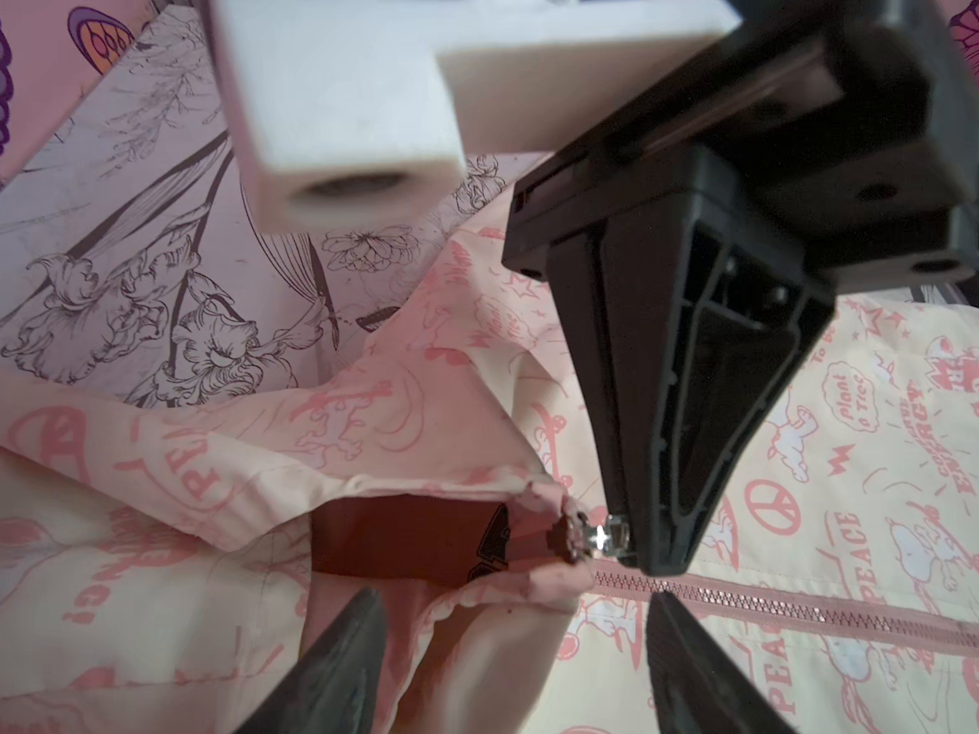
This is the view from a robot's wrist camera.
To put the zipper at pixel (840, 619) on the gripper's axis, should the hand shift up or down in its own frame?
Down.
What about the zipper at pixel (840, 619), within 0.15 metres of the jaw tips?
No.
